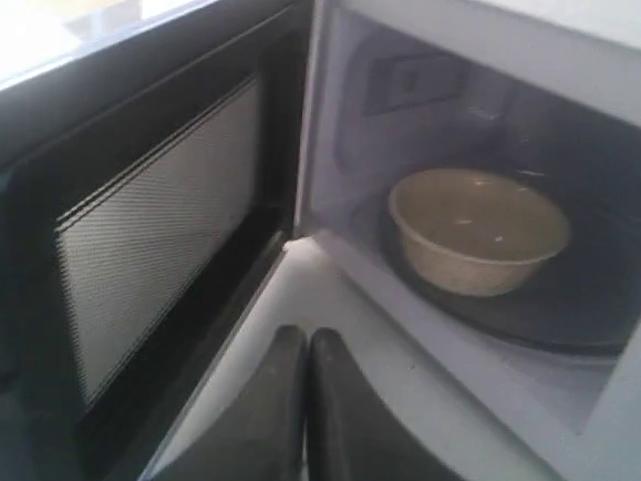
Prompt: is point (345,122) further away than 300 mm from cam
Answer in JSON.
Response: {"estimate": true}

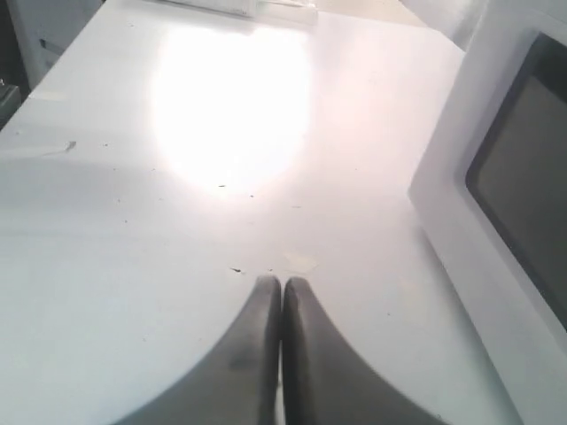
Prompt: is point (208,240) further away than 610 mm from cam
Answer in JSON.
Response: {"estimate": false}

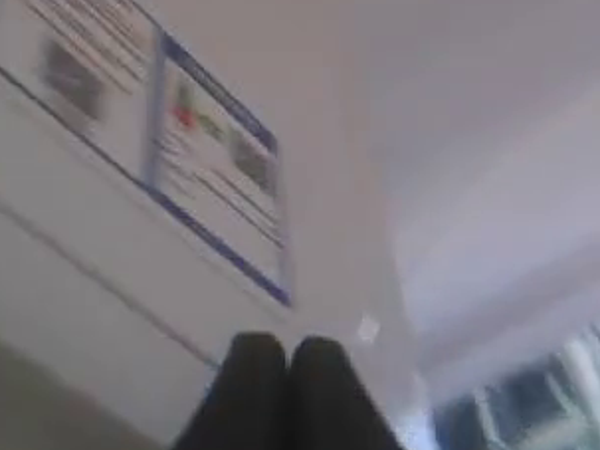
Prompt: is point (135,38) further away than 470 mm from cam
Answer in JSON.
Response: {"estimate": false}

